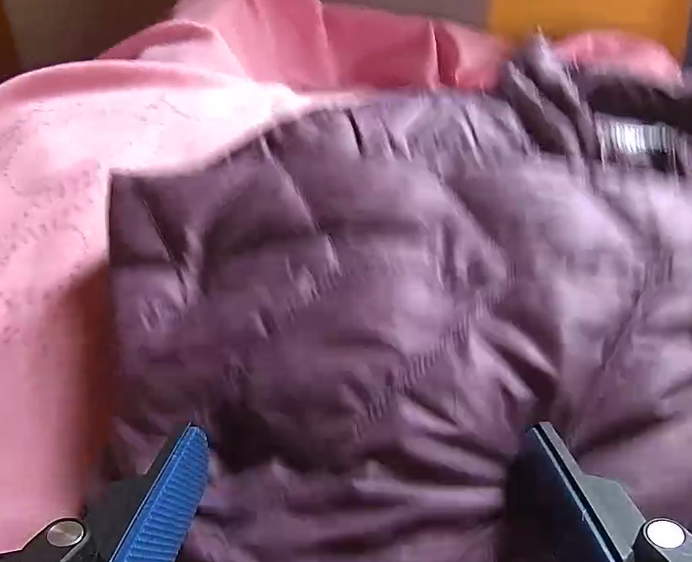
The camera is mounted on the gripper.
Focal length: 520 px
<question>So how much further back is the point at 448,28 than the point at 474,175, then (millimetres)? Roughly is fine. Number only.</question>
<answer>587</answer>
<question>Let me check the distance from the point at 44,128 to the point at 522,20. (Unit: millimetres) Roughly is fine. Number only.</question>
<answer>770</answer>
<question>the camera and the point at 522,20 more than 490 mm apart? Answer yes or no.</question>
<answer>yes</answer>
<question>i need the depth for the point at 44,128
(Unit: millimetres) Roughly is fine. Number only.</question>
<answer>318</answer>
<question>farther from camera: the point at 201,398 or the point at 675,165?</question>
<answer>point at 675,165</answer>
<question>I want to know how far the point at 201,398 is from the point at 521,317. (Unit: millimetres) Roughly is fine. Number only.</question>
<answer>91</answer>
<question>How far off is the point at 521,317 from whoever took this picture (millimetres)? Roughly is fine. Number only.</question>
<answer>135</answer>
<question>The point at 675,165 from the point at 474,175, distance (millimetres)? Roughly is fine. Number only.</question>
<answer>142</answer>
